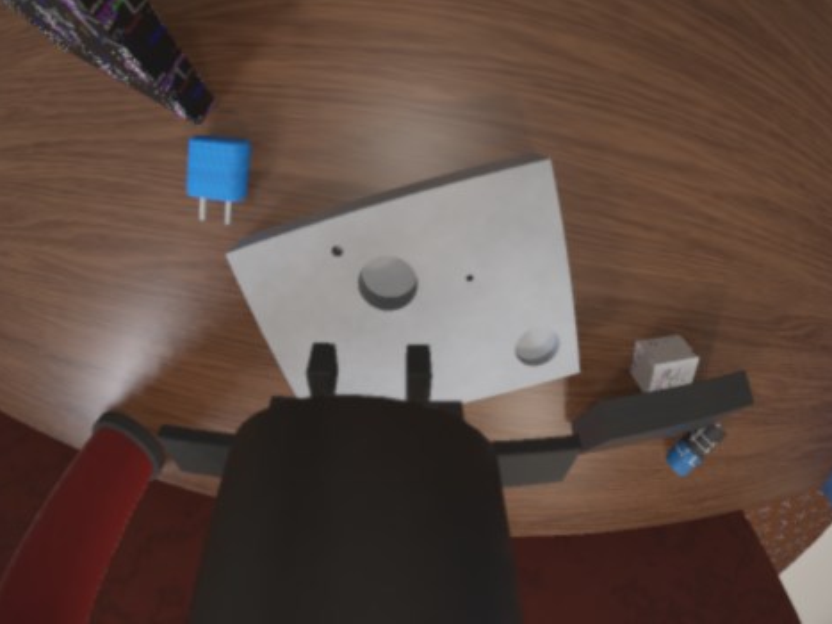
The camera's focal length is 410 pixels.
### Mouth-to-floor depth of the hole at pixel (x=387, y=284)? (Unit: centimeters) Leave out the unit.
2

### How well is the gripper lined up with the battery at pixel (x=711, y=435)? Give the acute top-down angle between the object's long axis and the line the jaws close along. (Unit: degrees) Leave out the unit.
61

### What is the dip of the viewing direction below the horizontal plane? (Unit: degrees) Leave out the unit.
62

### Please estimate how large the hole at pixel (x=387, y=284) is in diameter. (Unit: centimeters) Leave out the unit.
4

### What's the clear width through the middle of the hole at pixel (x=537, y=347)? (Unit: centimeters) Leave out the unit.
3

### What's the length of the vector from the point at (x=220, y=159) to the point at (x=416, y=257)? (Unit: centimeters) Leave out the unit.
13

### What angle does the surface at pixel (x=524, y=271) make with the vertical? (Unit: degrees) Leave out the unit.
90

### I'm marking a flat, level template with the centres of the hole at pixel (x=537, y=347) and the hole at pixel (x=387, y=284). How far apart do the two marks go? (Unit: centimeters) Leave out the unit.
10

